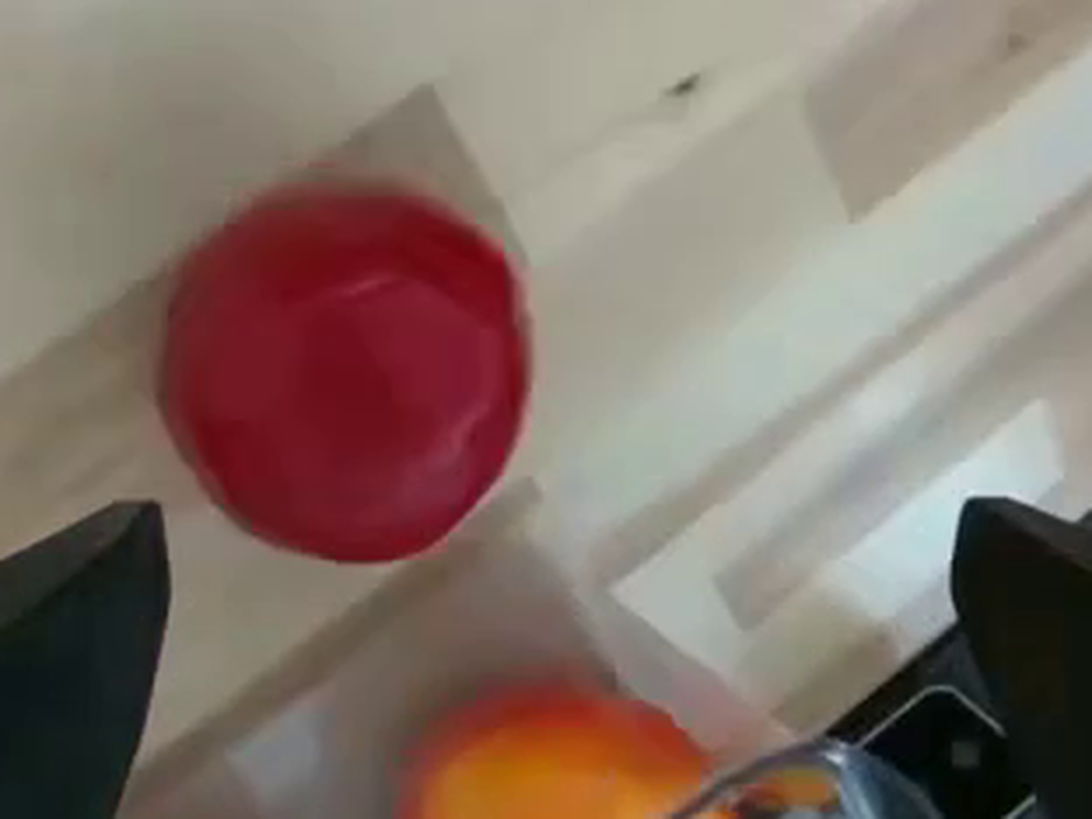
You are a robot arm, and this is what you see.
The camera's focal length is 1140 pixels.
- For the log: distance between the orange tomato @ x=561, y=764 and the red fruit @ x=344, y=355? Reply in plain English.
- 11.1 centimetres or so.
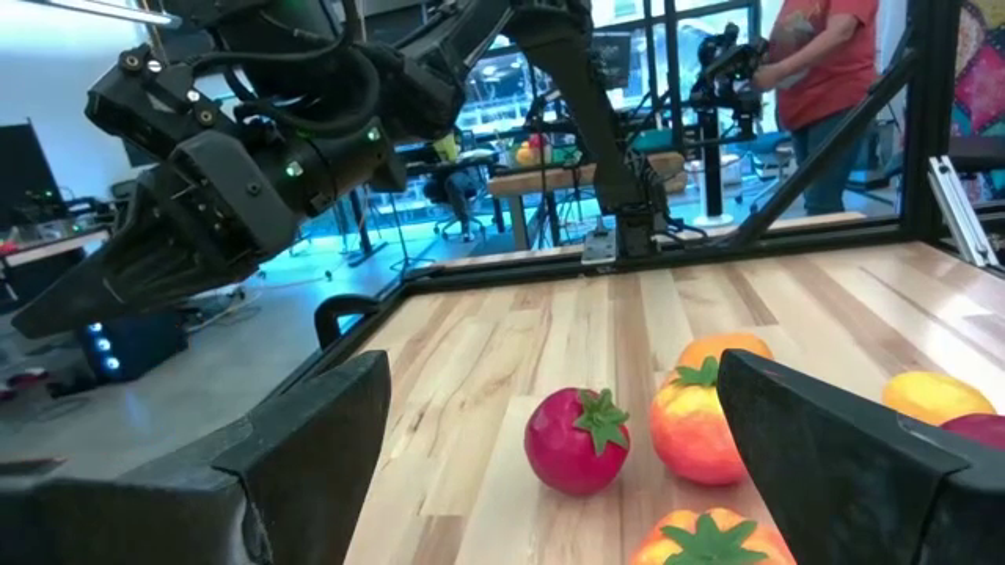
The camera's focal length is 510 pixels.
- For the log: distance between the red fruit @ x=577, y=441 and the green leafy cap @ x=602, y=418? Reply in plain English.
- 2.4 centimetres or so.
